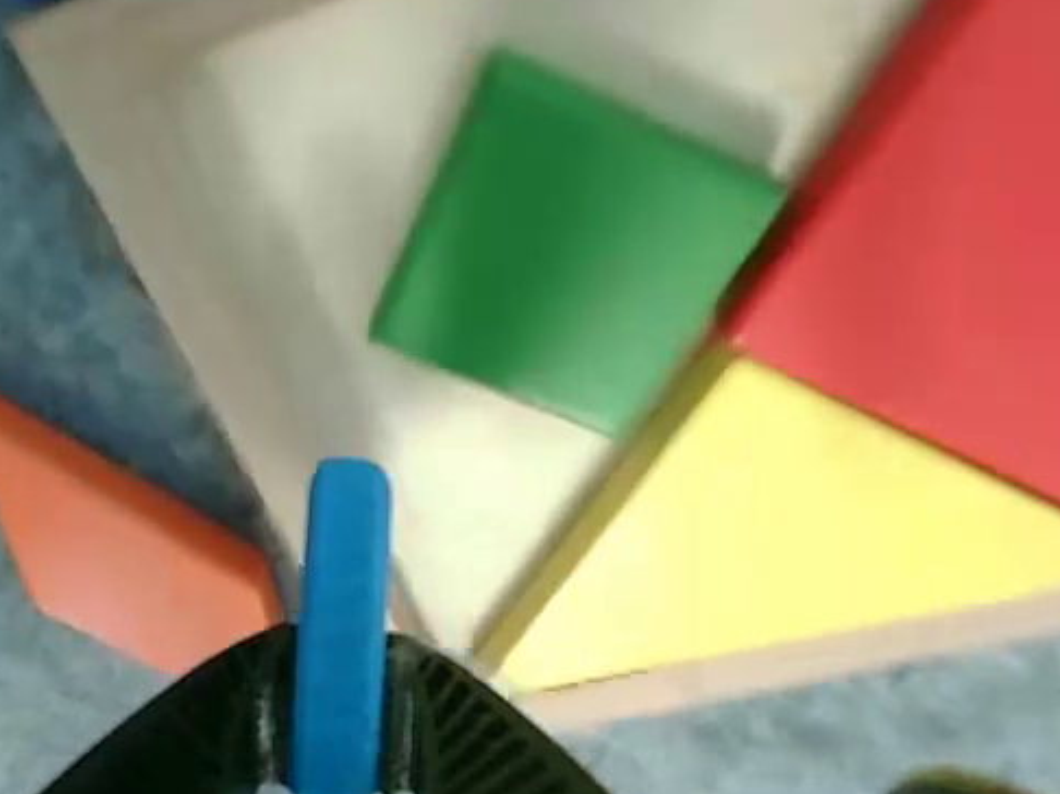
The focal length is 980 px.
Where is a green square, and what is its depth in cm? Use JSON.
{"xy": [579, 245], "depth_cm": 11.4}
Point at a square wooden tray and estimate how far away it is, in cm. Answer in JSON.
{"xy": [140, 149], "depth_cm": 11.6}
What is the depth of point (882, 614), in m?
0.139
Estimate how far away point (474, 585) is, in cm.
14.9
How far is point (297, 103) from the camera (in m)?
0.110
